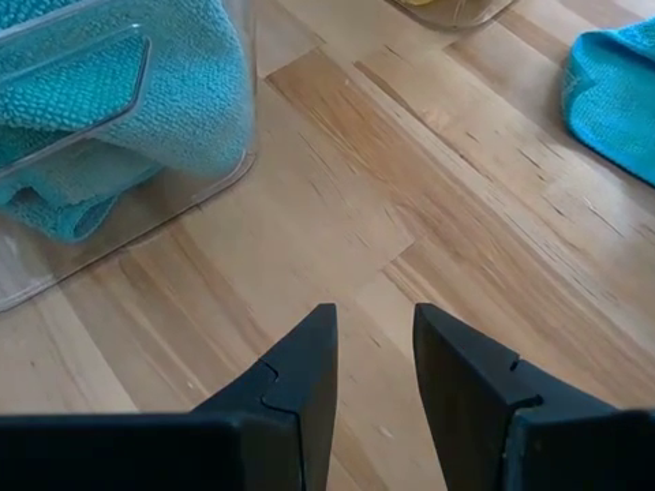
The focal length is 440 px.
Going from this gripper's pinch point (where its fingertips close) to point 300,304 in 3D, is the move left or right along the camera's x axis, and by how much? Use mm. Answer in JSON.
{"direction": "left", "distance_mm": 24}

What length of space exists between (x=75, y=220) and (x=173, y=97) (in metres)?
0.069

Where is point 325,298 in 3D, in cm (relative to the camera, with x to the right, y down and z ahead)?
(-0.1, 2.2, 18.3)

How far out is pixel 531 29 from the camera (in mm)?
256

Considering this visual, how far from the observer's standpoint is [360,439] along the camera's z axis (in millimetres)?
160

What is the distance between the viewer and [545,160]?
21.6 centimetres

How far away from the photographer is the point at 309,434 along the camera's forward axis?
0.063 meters

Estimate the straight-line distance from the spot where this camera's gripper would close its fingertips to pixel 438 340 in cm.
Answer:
2.6

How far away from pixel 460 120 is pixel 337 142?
65mm

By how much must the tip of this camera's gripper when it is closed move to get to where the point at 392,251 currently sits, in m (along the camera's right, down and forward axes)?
(0.015, -0.016, 0.084)

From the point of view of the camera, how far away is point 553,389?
63 mm

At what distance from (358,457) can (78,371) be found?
4.32 inches

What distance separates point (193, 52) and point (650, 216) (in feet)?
0.689

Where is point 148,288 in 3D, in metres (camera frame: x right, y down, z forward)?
(-0.074, 0.018, 0.184)

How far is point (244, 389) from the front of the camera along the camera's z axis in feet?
0.212

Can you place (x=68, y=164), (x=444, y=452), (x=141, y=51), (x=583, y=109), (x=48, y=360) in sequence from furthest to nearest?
(x=583, y=109) → (x=48, y=360) → (x=68, y=164) → (x=141, y=51) → (x=444, y=452)

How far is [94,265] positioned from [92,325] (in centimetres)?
2.6

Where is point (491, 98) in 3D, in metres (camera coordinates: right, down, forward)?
(0.087, -0.078, 0.232)

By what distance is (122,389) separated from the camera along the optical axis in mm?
167

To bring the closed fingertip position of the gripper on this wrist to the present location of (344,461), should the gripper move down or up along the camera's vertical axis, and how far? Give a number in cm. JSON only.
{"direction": "down", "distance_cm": 5.8}

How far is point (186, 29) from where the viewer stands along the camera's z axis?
0.451 feet

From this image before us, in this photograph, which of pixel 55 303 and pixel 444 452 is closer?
pixel 444 452

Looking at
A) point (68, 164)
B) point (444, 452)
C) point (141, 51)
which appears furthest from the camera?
point (68, 164)

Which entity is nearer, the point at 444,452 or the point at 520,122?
the point at 444,452

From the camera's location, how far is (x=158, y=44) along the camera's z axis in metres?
0.134
